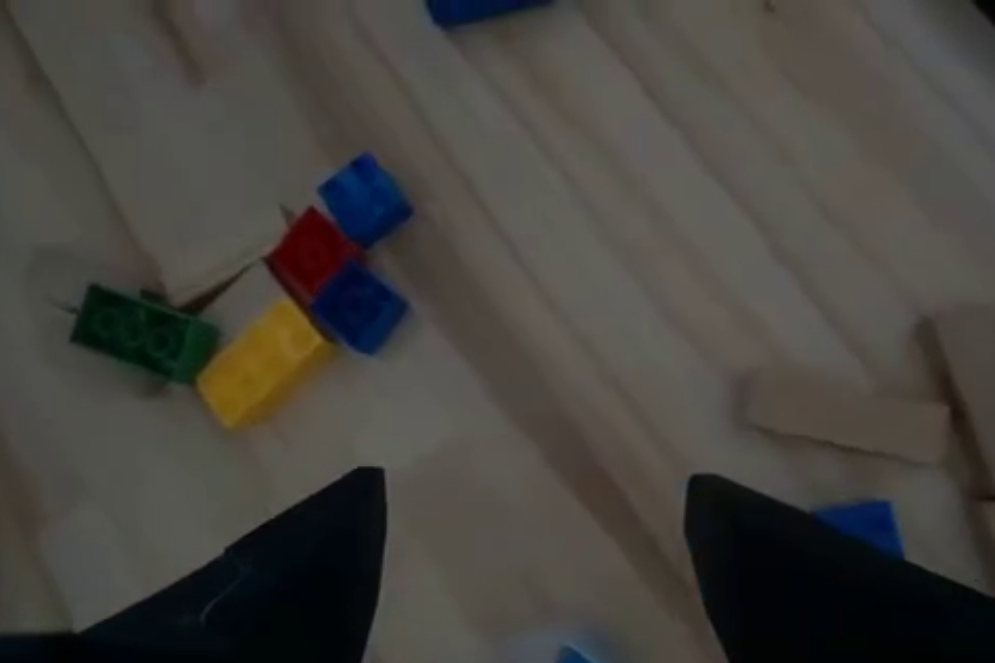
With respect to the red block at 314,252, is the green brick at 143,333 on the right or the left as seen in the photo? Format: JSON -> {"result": "left"}
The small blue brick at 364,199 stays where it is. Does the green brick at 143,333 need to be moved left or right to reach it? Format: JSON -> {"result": "right"}
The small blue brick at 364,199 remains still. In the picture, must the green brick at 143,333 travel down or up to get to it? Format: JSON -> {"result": "up"}
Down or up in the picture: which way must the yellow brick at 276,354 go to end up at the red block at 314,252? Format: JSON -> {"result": "up"}
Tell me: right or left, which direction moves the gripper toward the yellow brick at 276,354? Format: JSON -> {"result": "left"}
